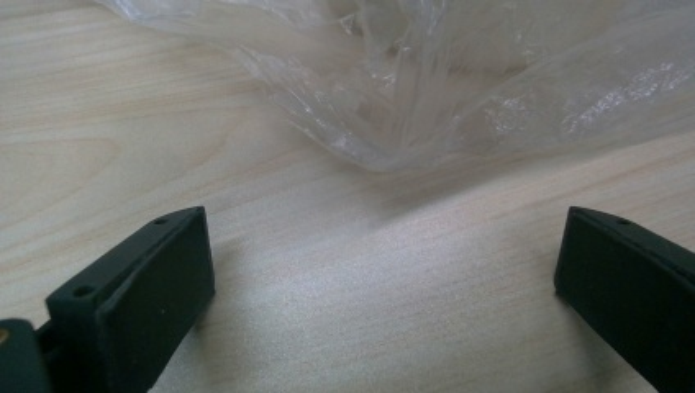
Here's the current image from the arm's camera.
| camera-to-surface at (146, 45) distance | 17.4 cm. |
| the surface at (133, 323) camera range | 6.1 cm. |
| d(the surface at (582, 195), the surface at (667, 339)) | 8.1 cm. |
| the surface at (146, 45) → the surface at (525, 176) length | 18.5 cm. |
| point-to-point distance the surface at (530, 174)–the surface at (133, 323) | 13.9 cm. |
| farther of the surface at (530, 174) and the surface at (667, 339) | The surface at (530, 174). |
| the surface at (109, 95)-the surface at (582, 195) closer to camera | The surface at (582, 195). |
